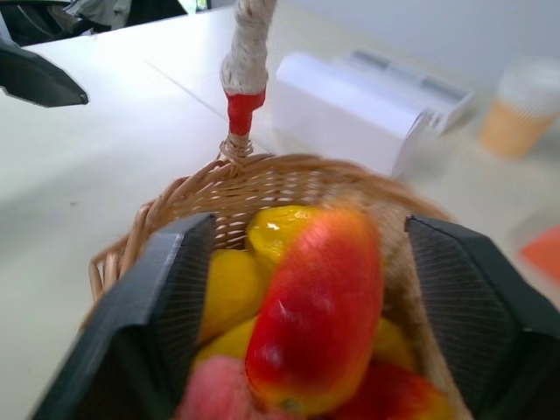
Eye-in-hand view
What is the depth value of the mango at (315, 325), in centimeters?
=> approximately 12.4 cm
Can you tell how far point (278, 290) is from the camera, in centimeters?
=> approximately 13.8 cm
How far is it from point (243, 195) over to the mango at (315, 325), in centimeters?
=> approximately 12.2 cm
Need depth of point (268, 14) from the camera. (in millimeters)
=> approximately 146 mm
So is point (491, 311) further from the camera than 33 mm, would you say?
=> yes
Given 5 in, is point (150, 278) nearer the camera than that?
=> yes
